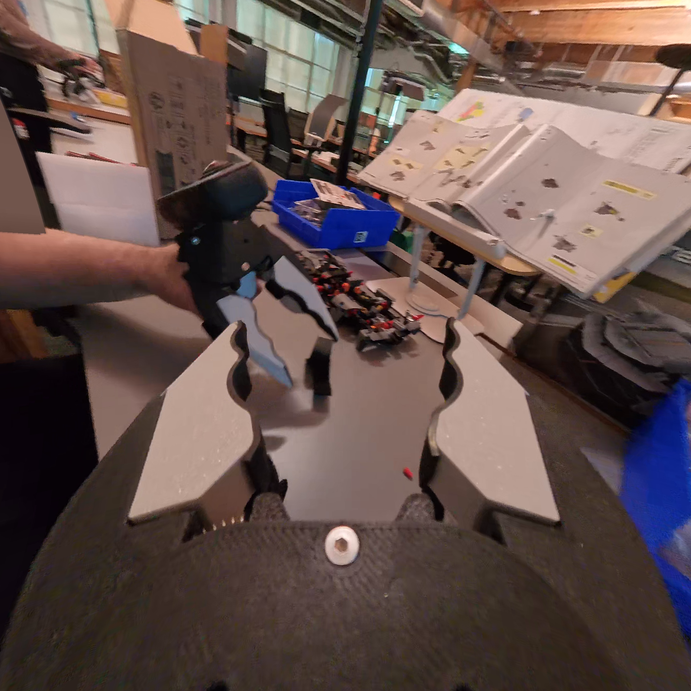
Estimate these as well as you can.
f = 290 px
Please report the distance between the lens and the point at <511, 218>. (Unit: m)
Approx. 0.428 m.
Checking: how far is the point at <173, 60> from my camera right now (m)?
Approx. 0.421 m.
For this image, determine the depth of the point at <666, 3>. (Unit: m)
Approx. 3.424 m.
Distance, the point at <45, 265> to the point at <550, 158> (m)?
Approx. 0.649 m.
